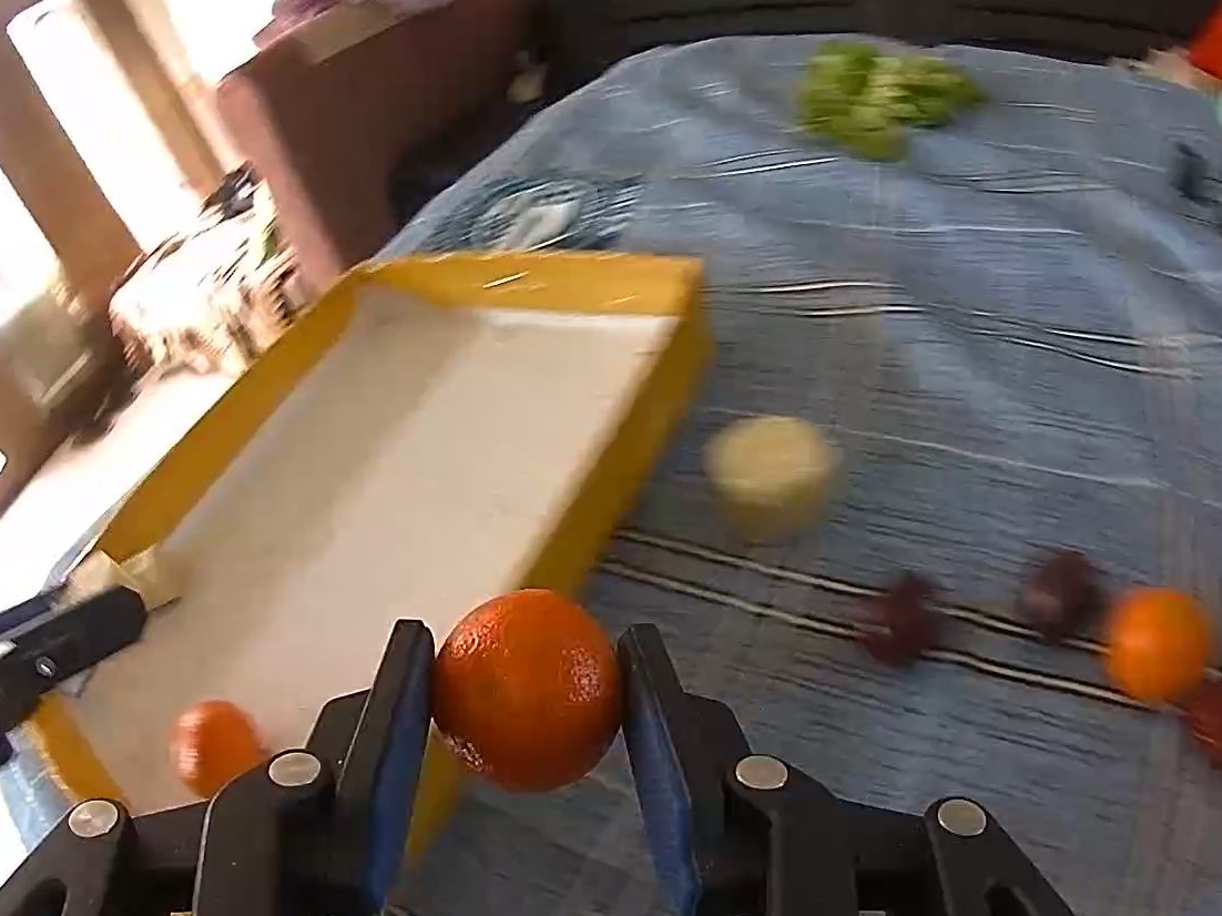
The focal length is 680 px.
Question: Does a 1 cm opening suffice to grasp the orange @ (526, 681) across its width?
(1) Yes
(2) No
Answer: 2

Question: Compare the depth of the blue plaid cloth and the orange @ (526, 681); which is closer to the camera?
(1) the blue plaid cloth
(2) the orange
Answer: 2

